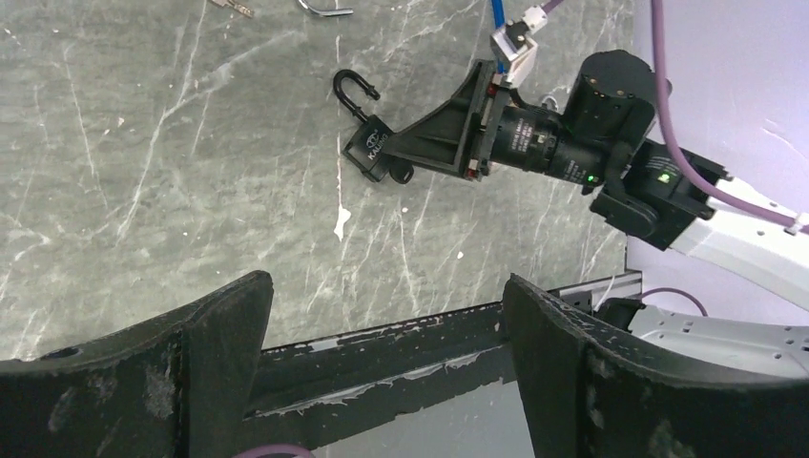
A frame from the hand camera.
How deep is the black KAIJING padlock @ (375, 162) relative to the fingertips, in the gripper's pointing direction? 25.6 centimeters
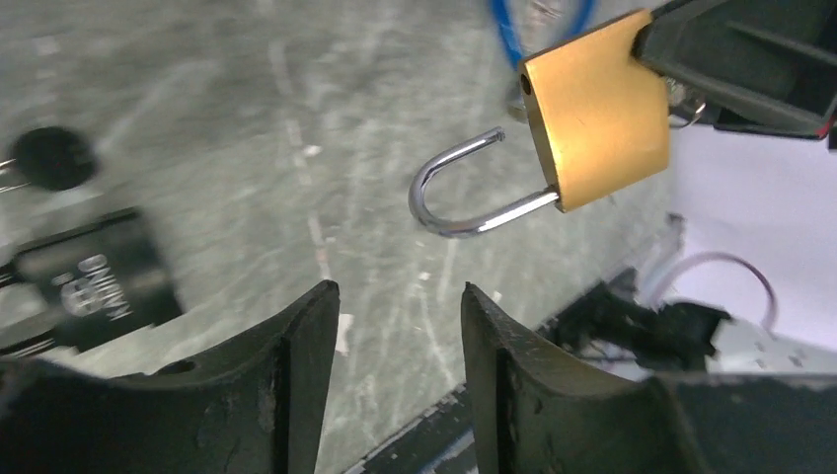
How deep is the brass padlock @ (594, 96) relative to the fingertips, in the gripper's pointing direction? 6.5 centimeters
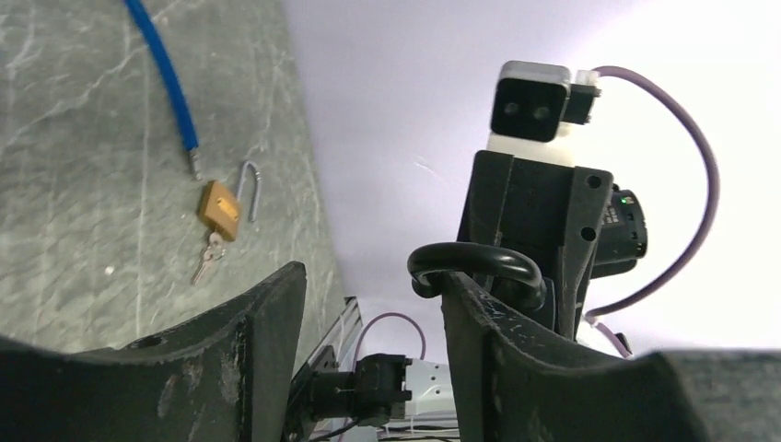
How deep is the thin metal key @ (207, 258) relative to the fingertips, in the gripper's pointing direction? 15.1 centimeters
